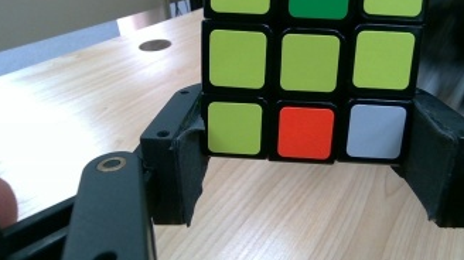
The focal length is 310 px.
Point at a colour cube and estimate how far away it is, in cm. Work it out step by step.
Location: (311, 30)
Endpoints: (203, 48), (418, 56)
Size in the image = sqrt((418 - 203)^2 + (56 - 48)^2) = 215 px
Real size ≈ 5.8 cm
Depth = focal length * real size / size in the image = 310 * 5.8 / 215 = 8.4 cm
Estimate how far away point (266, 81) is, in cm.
8.5
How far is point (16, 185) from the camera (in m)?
0.235
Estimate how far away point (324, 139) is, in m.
0.086
